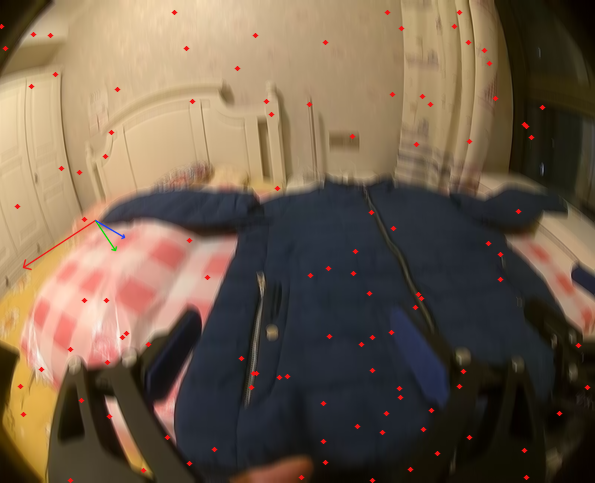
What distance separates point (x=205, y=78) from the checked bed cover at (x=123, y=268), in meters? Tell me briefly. roughly 1.174 metres
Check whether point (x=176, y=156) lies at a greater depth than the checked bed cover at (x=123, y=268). Yep
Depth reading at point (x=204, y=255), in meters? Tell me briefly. The camera is 0.361 metres from point (x=204, y=255).
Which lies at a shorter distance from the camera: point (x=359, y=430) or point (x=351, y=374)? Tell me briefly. Point (x=359, y=430) is closer.
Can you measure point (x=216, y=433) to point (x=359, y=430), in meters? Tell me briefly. Around 0.109 metres, point to point.
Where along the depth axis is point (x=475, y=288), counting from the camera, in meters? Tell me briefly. Depth: 0.217 metres.
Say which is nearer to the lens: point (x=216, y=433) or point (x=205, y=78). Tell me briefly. It's point (x=216, y=433).
